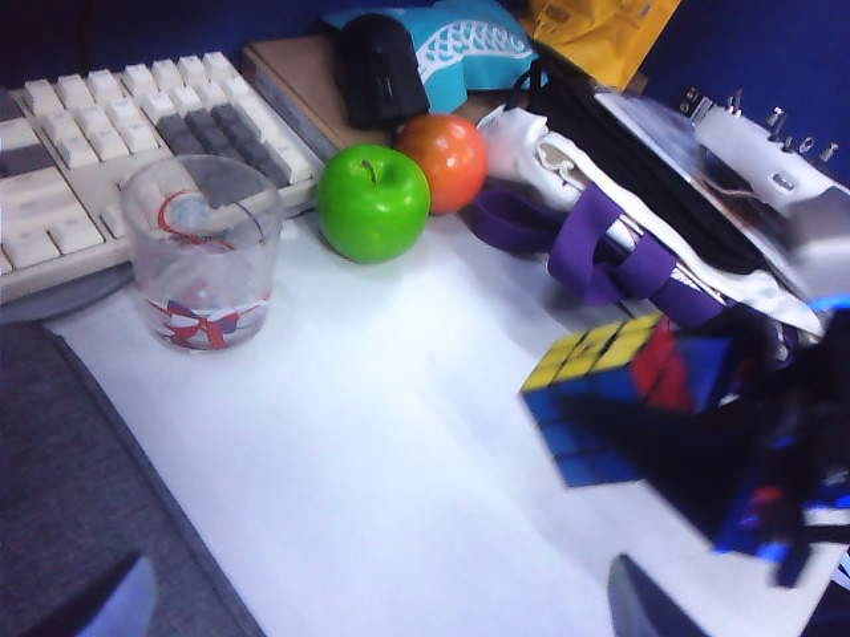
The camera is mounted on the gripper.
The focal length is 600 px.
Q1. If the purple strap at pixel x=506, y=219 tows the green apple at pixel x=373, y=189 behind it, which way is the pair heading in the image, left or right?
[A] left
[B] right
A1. [B]

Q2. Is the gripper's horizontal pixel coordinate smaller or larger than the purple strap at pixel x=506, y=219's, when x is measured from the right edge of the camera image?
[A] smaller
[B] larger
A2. [B]

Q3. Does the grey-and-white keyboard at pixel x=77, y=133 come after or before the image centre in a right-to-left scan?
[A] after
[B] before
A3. [A]

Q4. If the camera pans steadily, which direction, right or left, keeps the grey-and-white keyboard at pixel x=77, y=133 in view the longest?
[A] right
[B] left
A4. [B]

